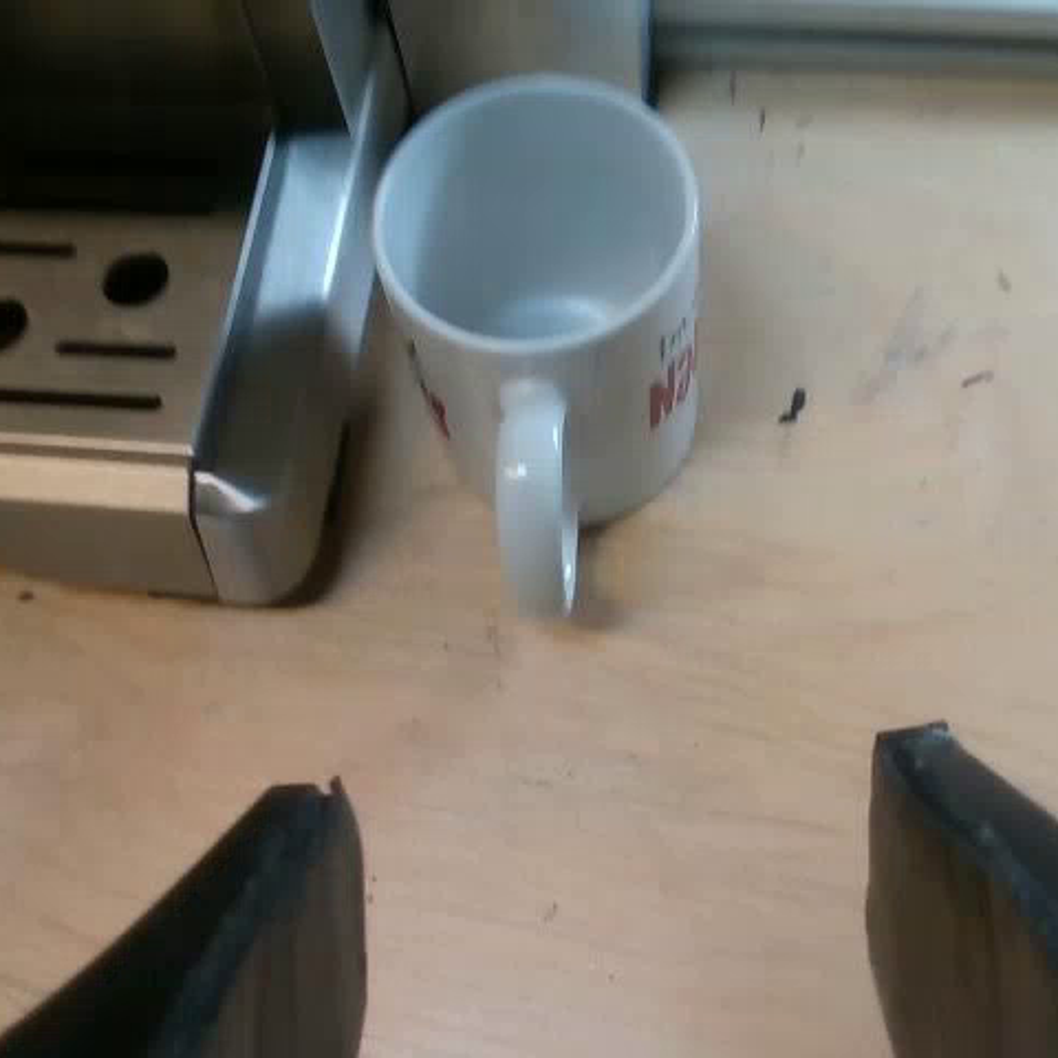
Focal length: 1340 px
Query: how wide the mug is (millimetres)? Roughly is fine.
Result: 78 millimetres
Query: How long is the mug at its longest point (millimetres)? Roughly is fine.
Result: 138 millimetres
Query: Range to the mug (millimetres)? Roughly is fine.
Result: 379 millimetres
